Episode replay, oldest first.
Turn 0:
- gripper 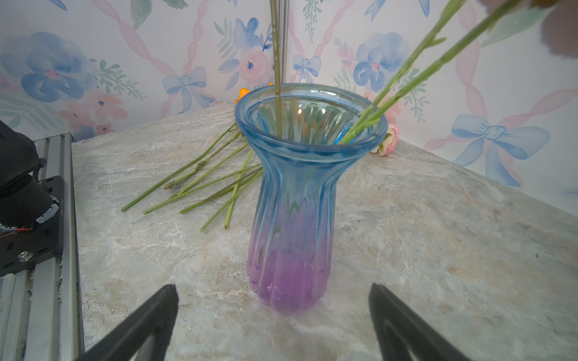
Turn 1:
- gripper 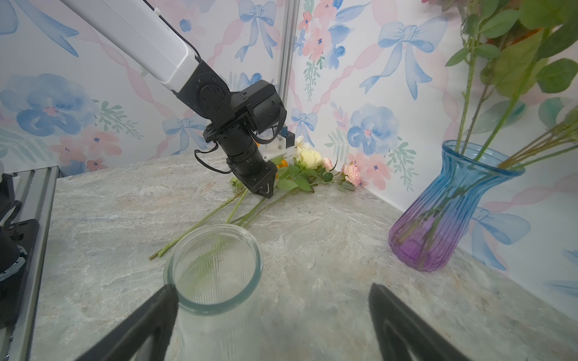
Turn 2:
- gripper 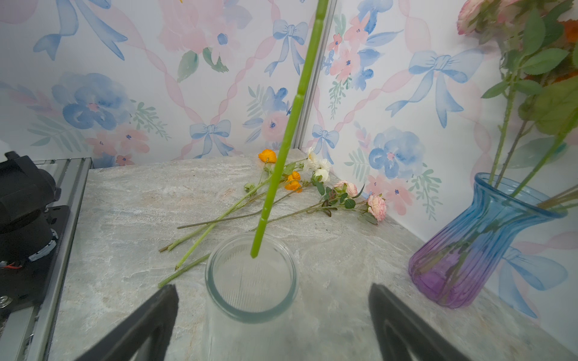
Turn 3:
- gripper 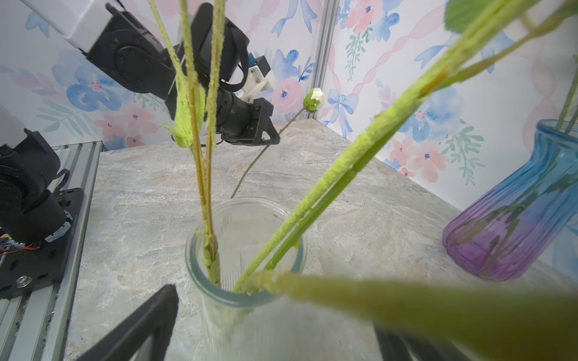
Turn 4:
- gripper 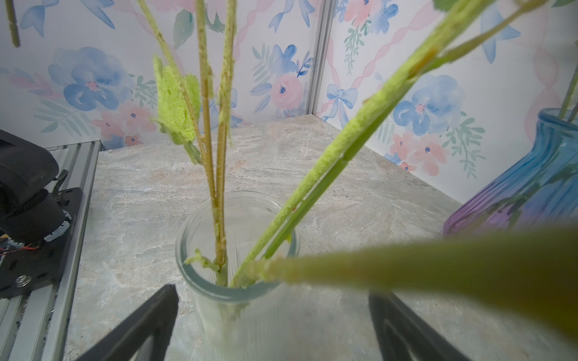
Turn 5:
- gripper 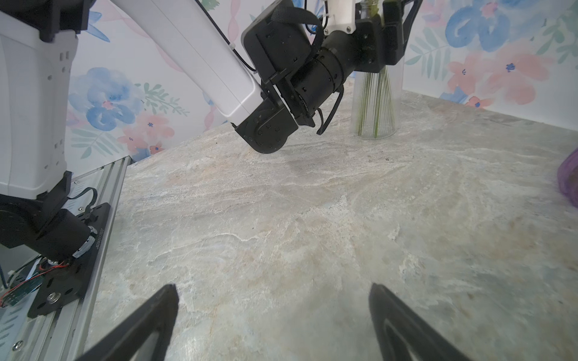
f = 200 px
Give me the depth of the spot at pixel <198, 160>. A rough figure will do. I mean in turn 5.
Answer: The depth is 486 mm.
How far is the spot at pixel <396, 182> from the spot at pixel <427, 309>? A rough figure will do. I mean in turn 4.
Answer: ~289 mm
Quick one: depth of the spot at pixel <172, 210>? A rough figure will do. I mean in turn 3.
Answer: I'd estimate 395 mm.
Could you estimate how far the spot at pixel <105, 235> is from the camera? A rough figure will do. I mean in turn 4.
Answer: It's about 340 mm away.
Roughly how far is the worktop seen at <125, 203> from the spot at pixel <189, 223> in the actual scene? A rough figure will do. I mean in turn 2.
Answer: My estimate is 155 mm.
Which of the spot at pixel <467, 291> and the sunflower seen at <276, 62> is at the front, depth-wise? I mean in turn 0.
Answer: Looks like the spot at pixel <467, 291>.
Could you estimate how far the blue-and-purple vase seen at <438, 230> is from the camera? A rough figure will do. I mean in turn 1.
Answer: Somewhere near 364 mm.
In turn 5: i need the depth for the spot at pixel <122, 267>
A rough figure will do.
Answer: I'd say 306 mm.
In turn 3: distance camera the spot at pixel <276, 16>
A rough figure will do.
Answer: Looks like 613 mm.
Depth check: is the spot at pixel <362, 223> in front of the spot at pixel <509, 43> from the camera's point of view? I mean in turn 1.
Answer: No
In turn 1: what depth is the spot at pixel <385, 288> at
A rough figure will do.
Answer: I'd estimate 85 mm.
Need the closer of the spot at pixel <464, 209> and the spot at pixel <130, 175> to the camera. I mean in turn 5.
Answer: The spot at pixel <464, 209> is in front.
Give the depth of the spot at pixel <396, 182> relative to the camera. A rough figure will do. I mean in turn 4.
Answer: Around 502 mm.
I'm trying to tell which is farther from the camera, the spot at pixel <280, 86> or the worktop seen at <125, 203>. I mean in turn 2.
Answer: The spot at pixel <280, 86> is the farther one.
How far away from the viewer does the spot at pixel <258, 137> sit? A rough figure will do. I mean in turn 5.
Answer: Around 269 mm.
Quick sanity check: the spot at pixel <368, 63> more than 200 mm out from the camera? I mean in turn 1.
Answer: Yes
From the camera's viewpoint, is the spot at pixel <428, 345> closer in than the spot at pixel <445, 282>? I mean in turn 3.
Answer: Yes
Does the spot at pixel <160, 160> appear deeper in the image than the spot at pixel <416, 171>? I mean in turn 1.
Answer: Yes
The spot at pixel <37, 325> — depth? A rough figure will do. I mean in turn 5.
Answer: 270 mm, roughly.
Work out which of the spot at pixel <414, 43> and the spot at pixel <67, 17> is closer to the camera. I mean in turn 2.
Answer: Looks like the spot at pixel <67, 17>.
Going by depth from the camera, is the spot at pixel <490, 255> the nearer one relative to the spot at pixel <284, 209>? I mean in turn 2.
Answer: Yes
